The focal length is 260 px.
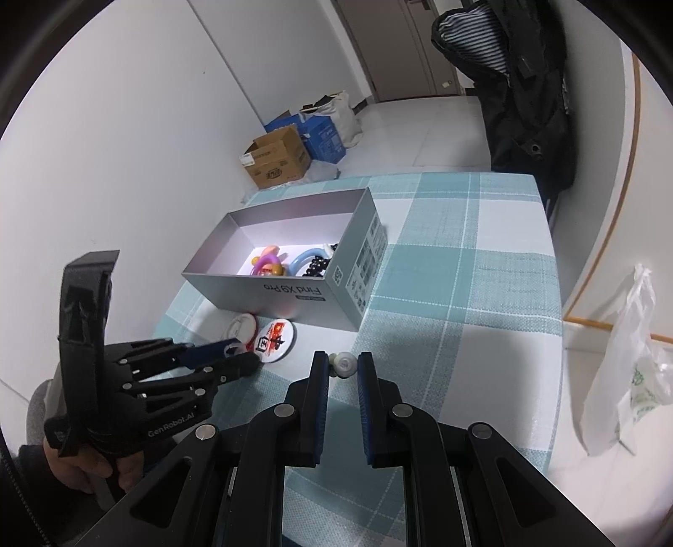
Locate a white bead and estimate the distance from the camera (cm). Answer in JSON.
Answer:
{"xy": [346, 364], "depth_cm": 11.8}

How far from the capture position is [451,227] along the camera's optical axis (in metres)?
0.219

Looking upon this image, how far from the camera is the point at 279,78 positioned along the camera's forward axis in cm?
114.9

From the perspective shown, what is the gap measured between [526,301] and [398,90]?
2.534m

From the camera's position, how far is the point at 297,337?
8.13 inches

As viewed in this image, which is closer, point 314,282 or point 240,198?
point 314,282

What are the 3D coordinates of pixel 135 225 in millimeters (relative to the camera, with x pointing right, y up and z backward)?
(-811, 258, -744)

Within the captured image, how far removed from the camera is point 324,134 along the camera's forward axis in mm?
1198

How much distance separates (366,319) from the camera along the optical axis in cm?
19.5

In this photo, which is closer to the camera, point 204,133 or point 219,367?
point 219,367

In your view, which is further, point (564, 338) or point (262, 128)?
point (262, 128)

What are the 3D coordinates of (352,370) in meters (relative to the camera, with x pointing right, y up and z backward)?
(0.004, -0.037, -0.118)

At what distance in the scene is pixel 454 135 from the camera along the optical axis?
1.162m

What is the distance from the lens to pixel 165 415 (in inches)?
4.15

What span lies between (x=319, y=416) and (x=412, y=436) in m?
0.030

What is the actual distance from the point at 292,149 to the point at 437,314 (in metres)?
1.093

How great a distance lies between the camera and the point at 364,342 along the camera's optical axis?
0.601 feet

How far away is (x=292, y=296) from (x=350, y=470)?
12.1cm
